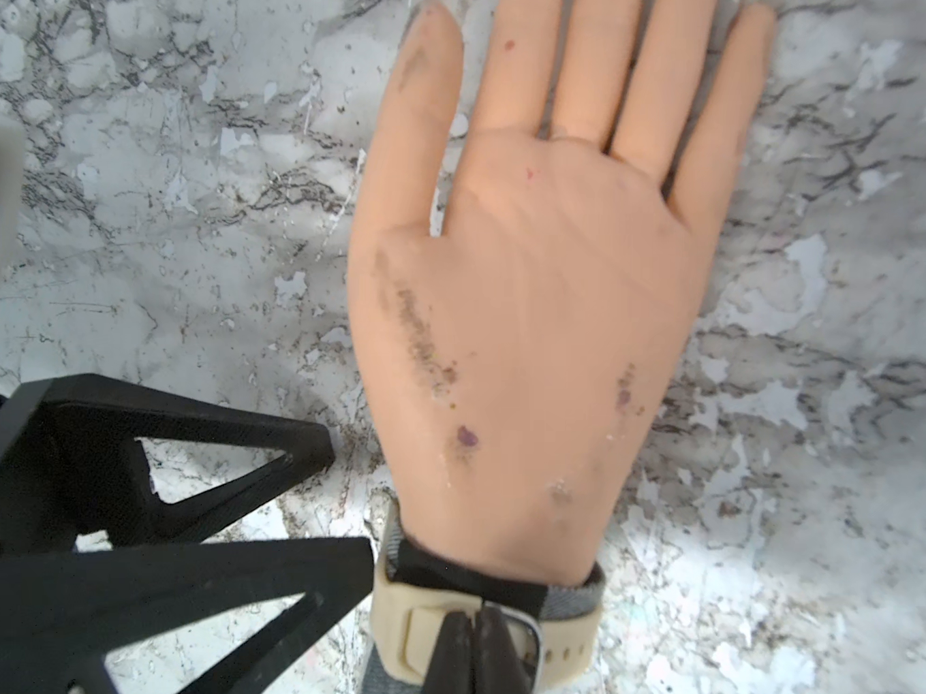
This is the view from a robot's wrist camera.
| fingertip-to-metal buckle at (532, 622) lateral offset (cm) | right 1.5 |
| the metal buckle at (532, 622) distance to camera (cm) | 10.0 |
